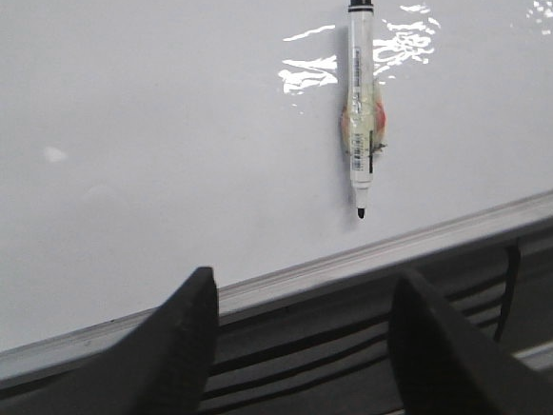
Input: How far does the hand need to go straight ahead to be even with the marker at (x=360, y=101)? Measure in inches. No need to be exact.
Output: 7 inches
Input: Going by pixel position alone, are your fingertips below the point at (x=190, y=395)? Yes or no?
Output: No
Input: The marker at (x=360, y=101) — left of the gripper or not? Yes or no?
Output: No
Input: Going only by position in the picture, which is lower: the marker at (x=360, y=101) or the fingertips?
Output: The fingertips
